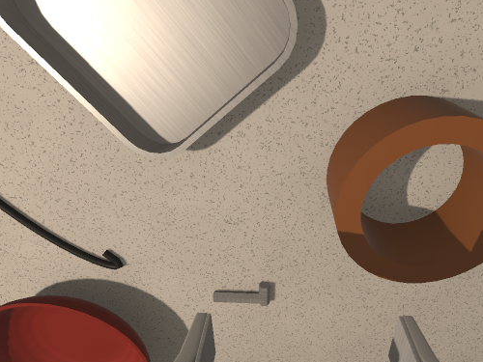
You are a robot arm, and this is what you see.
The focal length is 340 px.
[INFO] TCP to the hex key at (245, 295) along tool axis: 11.3 cm
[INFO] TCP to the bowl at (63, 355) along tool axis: 11.6 cm
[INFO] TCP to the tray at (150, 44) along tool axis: 11.7 cm
